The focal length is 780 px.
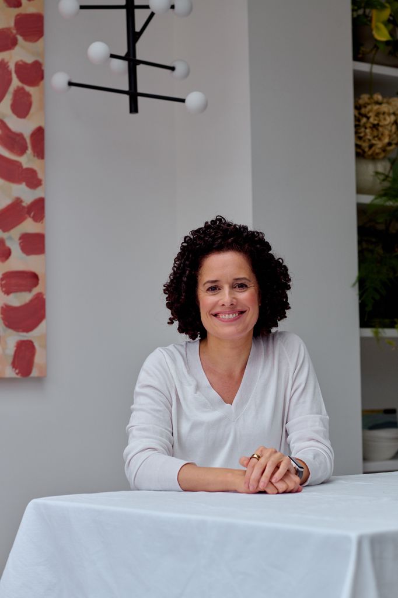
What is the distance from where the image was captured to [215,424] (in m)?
1.84

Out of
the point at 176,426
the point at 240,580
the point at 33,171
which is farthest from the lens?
the point at 33,171

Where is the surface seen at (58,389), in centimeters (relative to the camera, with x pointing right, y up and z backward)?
(-49, -32, -273)

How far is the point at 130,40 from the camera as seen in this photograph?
7.95ft

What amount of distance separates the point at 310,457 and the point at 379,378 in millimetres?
1775

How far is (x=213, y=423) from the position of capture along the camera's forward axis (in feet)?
6.04

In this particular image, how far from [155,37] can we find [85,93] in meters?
0.40

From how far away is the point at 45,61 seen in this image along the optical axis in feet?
9.16

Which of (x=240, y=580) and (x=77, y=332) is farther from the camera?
(x=77, y=332)

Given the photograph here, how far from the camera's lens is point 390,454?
3.00 m

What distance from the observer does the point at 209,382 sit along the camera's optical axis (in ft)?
6.21

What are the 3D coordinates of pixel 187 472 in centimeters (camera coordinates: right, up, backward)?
(-2, -34, -155)

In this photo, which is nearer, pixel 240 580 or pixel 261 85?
pixel 240 580

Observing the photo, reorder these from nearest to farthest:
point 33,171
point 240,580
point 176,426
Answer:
point 240,580 → point 176,426 → point 33,171

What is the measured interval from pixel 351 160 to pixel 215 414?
4.62ft

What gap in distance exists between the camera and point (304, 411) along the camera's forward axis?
186cm

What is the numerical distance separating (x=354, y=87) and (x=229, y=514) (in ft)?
8.09

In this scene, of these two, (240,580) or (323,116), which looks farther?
(323,116)

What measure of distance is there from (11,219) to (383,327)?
4.64 ft

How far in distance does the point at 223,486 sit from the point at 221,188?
1542 mm

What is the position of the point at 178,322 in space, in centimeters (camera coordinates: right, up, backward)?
(-5, -6, -204)

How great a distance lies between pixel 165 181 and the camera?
304cm

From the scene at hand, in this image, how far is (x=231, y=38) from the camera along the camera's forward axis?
9.13ft
